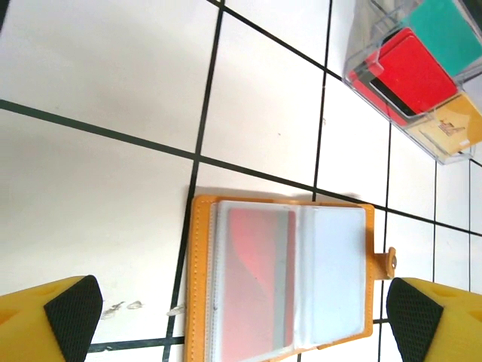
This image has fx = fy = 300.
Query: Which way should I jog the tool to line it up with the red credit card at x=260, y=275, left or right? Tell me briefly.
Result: Right for the red credit card at x=260, y=275.
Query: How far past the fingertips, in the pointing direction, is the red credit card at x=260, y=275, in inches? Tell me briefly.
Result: Approx. 2.6 inches.
